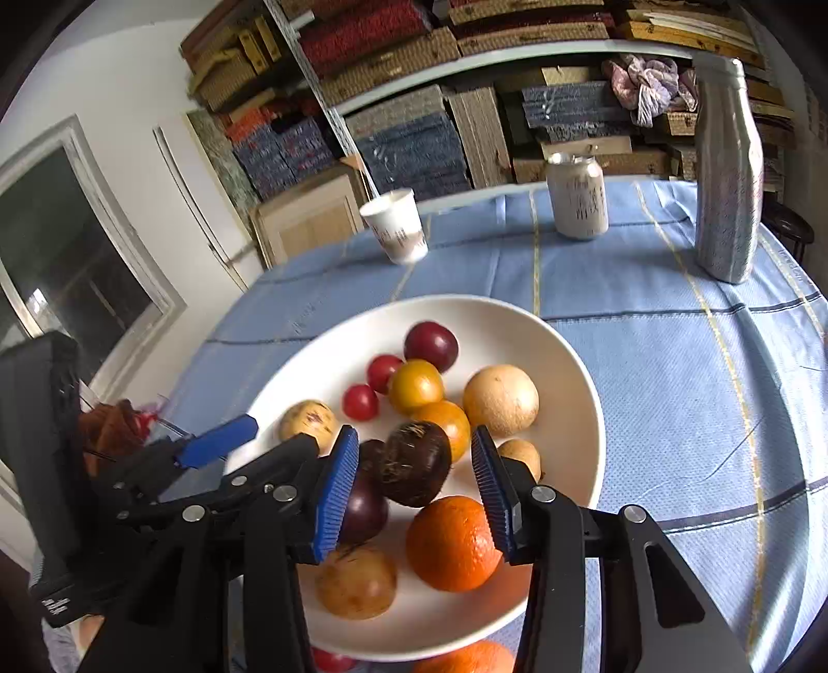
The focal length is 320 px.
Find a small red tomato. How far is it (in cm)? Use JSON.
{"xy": [360, 403], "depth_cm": 21.7}
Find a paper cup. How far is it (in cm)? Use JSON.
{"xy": [392, 216], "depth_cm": 35.6}
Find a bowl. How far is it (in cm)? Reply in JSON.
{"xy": [427, 622], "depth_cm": 10.9}
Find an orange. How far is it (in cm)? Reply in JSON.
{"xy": [449, 547], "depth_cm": 11.1}
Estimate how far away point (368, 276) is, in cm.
42.3
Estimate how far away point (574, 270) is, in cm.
27.4
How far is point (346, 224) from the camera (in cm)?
120.7
